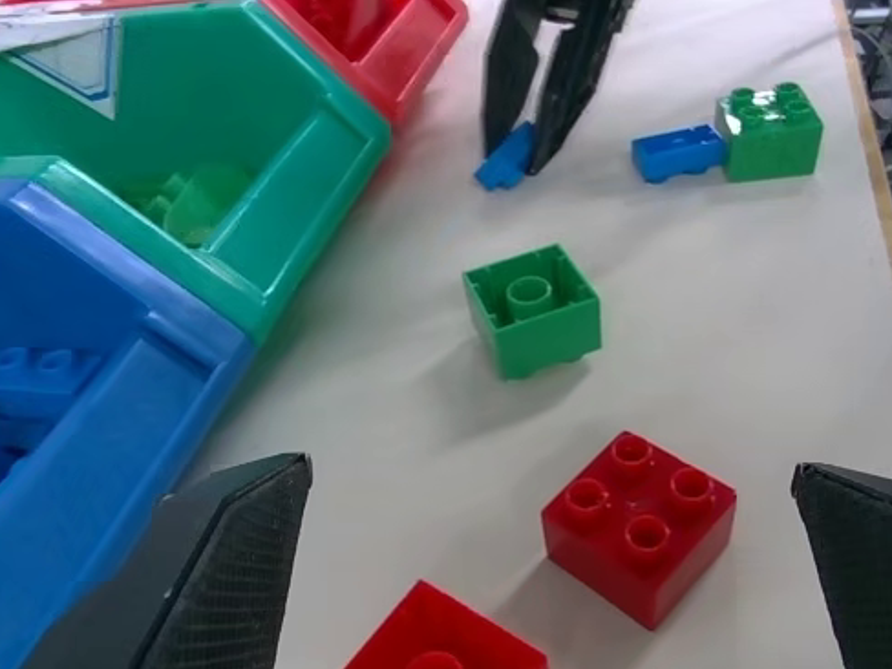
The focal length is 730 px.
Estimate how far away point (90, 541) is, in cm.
16.2
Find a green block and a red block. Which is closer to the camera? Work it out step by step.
Green block: at (532, 302), depth ≈ 20.6 cm
Red block: at (642, 521), depth ≈ 15.5 cm
Depths: 15.5 < 20.6
Closer: red block
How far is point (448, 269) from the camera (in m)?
0.268
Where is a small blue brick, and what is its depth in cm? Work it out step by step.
Location: (691, 150)
Edge pixels: (634, 164), (725, 143)
Size in pixels = √((725 − 634)² + (164 − 143)²) = 93 px
Actual size ≈ 3.4 cm
Depth = focal length × actual size ÷ size in pixels = 730 × 3.4 ÷ 93 = 26.7 cm
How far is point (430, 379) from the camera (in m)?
0.234
